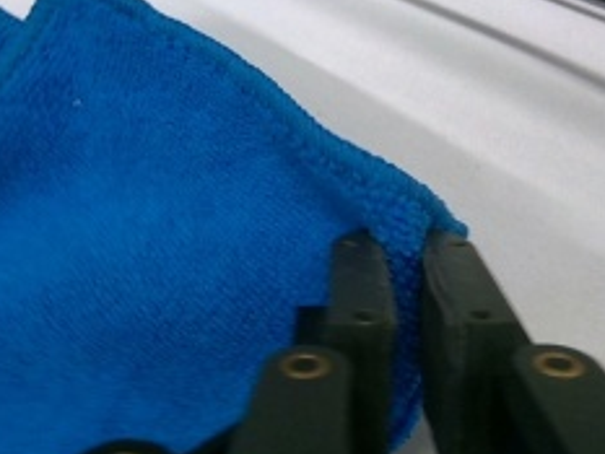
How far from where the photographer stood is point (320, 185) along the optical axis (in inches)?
4.75

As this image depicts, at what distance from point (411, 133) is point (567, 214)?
0.05 m

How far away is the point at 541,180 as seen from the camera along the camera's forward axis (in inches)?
5.41

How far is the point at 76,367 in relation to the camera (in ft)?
0.40

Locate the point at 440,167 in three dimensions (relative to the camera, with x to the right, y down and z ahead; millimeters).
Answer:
(36, -16, 146)

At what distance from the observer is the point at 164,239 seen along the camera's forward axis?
13.4 centimetres

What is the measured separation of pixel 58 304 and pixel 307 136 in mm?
68

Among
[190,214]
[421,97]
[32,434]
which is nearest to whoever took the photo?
[32,434]

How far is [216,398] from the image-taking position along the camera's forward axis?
0.11m

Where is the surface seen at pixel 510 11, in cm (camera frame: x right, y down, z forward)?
(6.1, -6.3, 16.2)

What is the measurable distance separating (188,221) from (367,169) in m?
0.05

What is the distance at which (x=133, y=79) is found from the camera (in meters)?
0.16

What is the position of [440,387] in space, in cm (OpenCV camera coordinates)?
(1.9, 2.3, 7.8)

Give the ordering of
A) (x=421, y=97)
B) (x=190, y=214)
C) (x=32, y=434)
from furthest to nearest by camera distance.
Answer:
1. (x=421, y=97)
2. (x=190, y=214)
3. (x=32, y=434)

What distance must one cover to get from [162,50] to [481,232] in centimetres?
9.6

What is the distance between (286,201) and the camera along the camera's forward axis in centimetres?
12.7

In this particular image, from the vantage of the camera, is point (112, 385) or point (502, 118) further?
point (502, 118)

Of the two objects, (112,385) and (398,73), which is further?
(398,73)

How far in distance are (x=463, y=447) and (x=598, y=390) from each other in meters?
0.02

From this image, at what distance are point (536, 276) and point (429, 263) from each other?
0.166 ft

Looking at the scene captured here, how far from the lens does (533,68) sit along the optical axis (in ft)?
0.50

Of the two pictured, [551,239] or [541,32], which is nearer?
[551,239]

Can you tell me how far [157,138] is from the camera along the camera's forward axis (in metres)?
0.15
